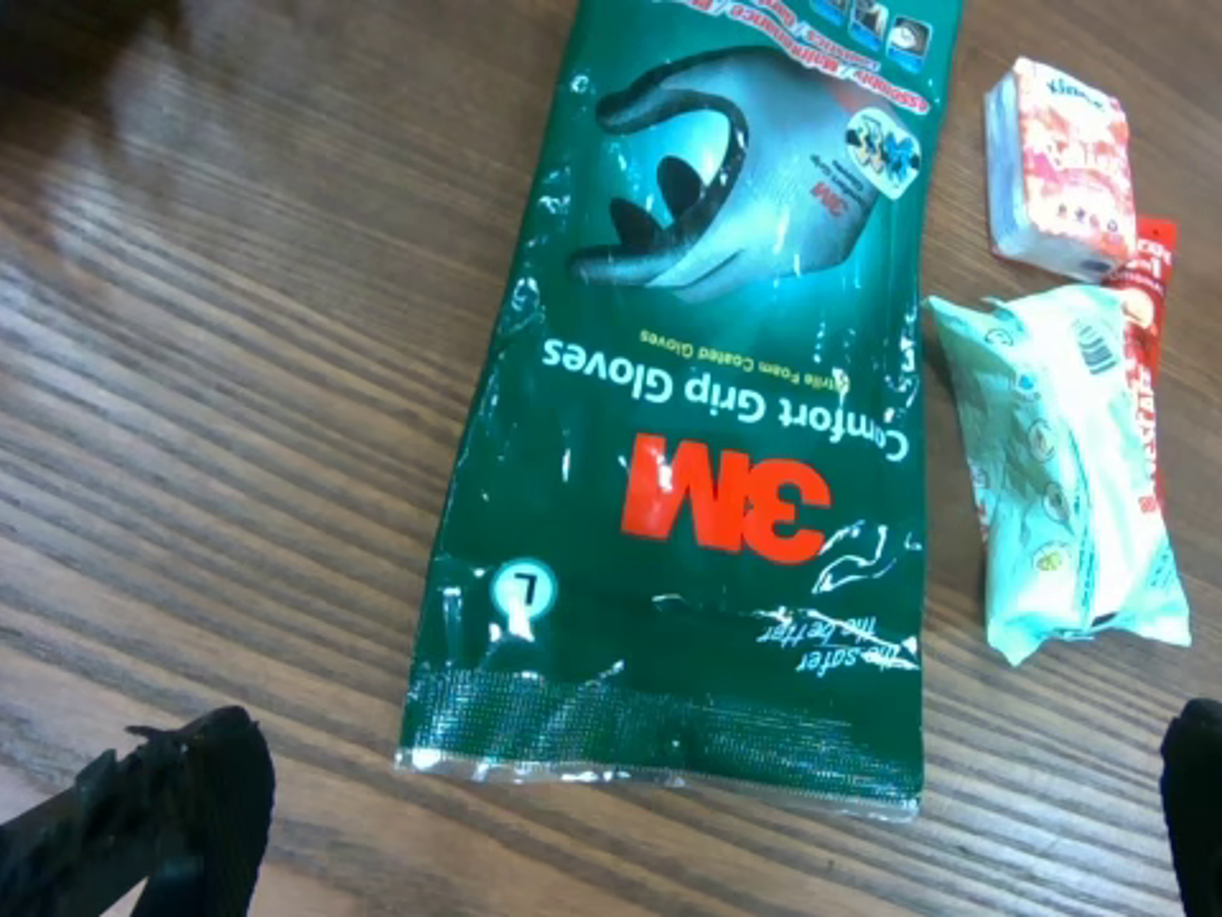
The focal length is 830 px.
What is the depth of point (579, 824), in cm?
21.0
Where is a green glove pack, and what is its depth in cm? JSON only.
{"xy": [668, 632], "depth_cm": 21.6}
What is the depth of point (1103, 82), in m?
0.37
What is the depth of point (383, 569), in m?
0.21
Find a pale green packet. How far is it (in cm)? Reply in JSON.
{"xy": [1080, 556], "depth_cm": 24.4}
